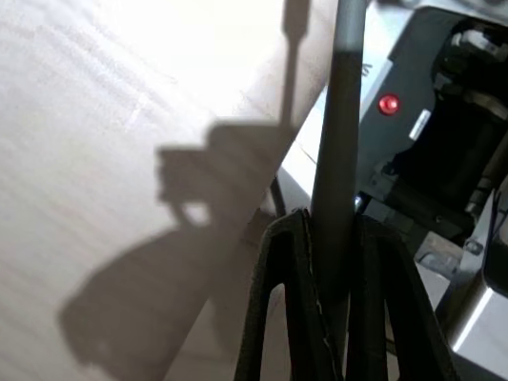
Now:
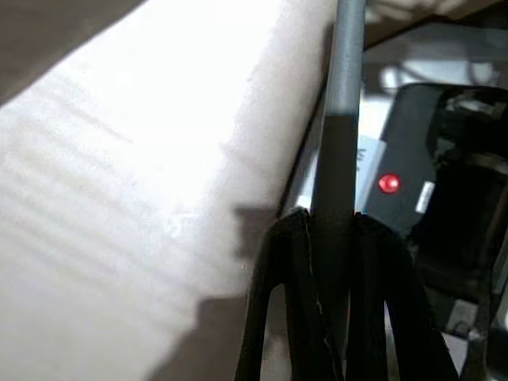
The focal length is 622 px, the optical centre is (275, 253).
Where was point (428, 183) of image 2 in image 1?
[425, 111]
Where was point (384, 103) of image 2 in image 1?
[400, 18]
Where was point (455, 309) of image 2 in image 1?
[426, 239]
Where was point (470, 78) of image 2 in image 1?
[485, 12]
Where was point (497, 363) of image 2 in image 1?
[493, 273]
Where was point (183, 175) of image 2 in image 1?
[253, 18]
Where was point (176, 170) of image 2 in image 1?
[247, 10]
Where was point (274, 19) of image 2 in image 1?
out of view
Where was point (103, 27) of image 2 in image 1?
out of view
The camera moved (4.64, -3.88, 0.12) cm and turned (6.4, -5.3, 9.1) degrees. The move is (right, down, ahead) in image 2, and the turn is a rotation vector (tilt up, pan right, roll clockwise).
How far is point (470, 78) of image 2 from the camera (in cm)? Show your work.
In image 1: (485, 12)
Lens distortion: small
Corrected for the turn = (485, 12) rotated by (-6.4, 5.3, -9.1) degrees = (506, 48)
Disparity in x = 506 - 470 = 36 px
Pixels from centre = 506 - 275 = 231 px
Depth = (focal length · move right - pixels from centre · move ahead) / disparity = (622 · 4.64 - 231 · 0.12) / 36 = (2886.08 - 27.72) / 36 = 2858.36 / 36 = 79.4 cm
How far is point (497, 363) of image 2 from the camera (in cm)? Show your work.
In image 1: (493, 273)
Lens distortion: small
Corrected for the turn = (493, 273) rotated by (-6.4, 5.3, -9.1) degrees = (568, 304)
Disparity in x = 568 - 497 = 71 px
Pixels from centre = 568 - 275 = 293 px
Depth = (focal length · move right - pixels from centre · move ahead) / disparity = (622 · 4.64 - 293 · 0.12) / 71 = (2886.08 - 35.16) / 71 = 2850.92 / 71 = 40.2 cm
